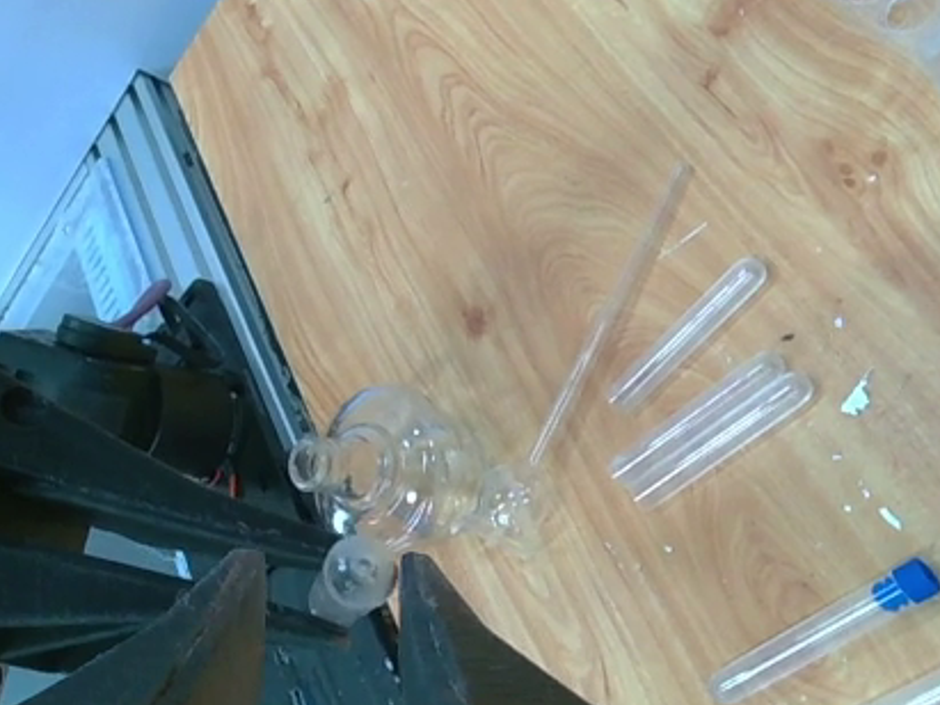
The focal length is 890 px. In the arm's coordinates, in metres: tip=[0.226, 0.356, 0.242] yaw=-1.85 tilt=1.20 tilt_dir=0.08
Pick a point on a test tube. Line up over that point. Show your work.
Test tube: pixel (911, 584)
Where the gripper would land: (784, 599)
Offset right in the image ~ 0.043 m
Offset up in the image ~ 0.004 m
Image right, in the arm's axes = (cos(yaw), sin(yaw)) = (cos(-1.85), sin(-1.85)) = (-0.276, -0.961)
Image up, in the arm's axes = (-sin(yaw), cos(yaw)) = (0.961, -0.276)
Move = offset right * image right + offset up * image up = 0.043 * (-0.276, -0.961) + 0.004 * (0.961, -0.276) = (-0.008, -0.042) m
New position = tip + move = (0.226, 0.356) + (-0.008, -0.042) = (0.218, 0.314) m
Length of the move = sqrt((-0.008)**2 + (-0.042)**2) = 0.043 m
Lined up before moving (within 0.02 m)? 0.043 >= 0.02, so no
